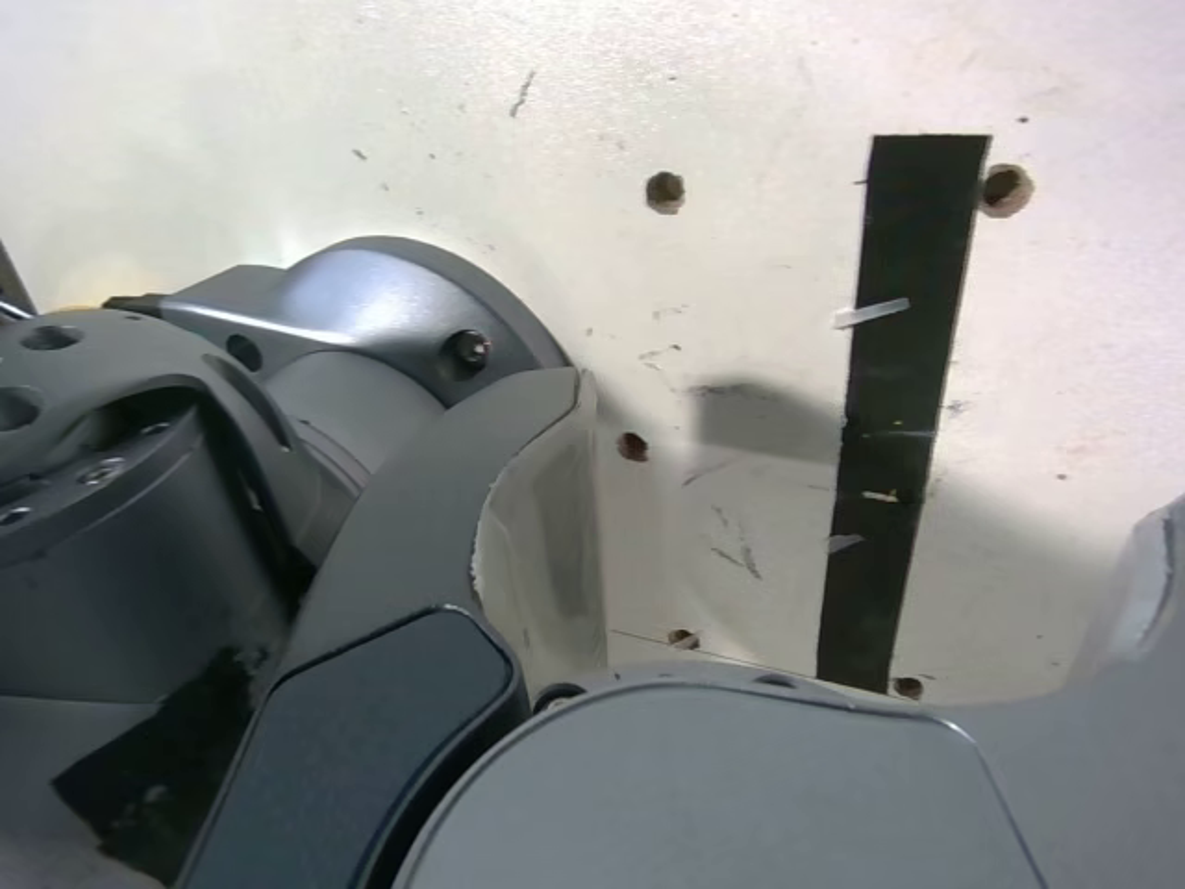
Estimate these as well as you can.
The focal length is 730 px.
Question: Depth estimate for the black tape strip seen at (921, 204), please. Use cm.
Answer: Roughly 14.0cm

